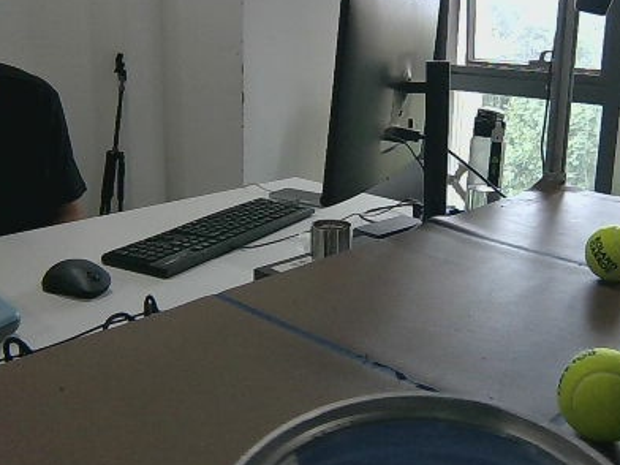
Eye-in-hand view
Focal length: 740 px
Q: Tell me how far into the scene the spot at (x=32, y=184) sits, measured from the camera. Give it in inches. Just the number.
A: 59.3
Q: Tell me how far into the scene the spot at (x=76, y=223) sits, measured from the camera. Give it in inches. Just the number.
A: 56.7
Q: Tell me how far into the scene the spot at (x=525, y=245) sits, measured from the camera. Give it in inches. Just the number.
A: 40.0
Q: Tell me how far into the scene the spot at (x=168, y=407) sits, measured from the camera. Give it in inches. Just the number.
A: 23.7
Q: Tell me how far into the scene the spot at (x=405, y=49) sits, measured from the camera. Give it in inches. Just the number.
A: 48.2
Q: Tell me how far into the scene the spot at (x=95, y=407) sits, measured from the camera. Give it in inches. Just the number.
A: 23.7
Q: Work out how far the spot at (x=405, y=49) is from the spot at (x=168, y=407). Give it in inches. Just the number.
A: 32.1
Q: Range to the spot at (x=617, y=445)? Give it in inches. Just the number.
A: 21.4
